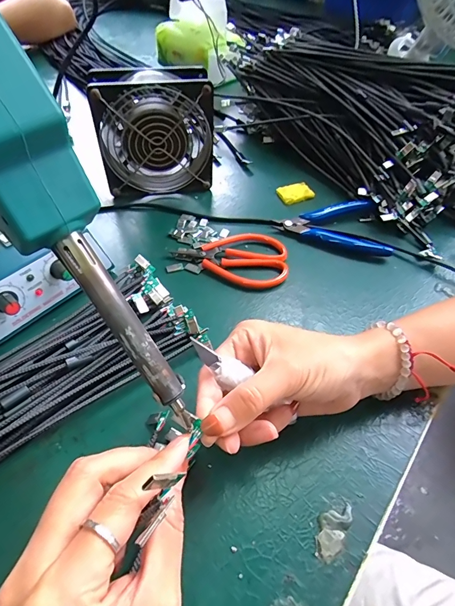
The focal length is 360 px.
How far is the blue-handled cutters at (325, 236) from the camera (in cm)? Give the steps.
Endpoints: (277, 227), (392, 248)
Physical size ~ 12.6 cm
Apparent size = sqrt((392 - 277)**2 + (248 - 227)**2) = 117 px
Distance from the camera = focal length * physical size / apparent size = 360 * 12.6 / 117 = 38.8 cm
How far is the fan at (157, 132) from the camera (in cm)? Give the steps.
Endpoints: (138, 68), (138, 197)
Physical size ~ 14.0 cm
Apparent size = 197 - 68 = 129 px
Distance from the camera = focal length * physical size / apparent size = 360 * 14.0 / 129 = 39.1 cm
